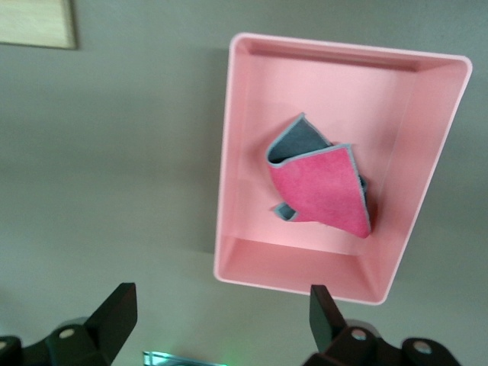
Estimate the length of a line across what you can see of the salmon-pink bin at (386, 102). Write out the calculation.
Physical size ≈ 24.4 cm
Opposite edges: (221, 159), (429, 181)
Size in pixels = √((429 - 221)² + (181 - 159)²) = 209 px
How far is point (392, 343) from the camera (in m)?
0.566
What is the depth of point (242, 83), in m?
0.383
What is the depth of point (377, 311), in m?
0.540
